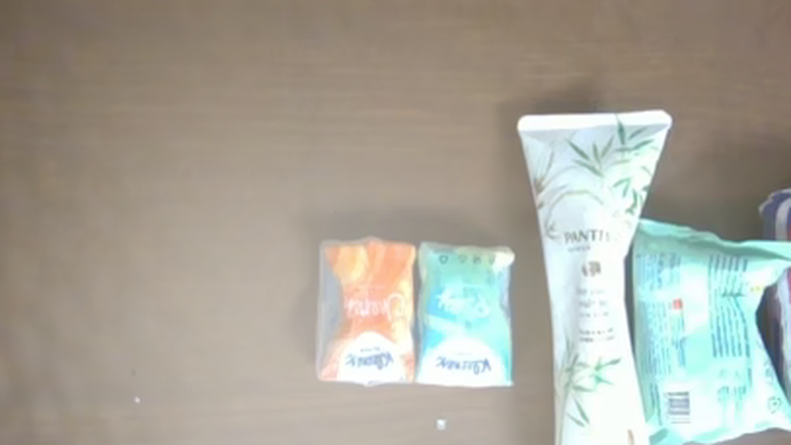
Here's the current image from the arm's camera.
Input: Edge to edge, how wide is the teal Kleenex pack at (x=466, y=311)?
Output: 0.048 m
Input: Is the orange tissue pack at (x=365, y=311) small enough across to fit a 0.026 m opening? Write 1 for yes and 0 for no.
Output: 0
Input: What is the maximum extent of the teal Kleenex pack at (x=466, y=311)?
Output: 0.073 m
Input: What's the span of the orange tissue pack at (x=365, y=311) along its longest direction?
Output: 0.076 m
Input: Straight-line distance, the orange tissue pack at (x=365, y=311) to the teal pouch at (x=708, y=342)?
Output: 0.181 m
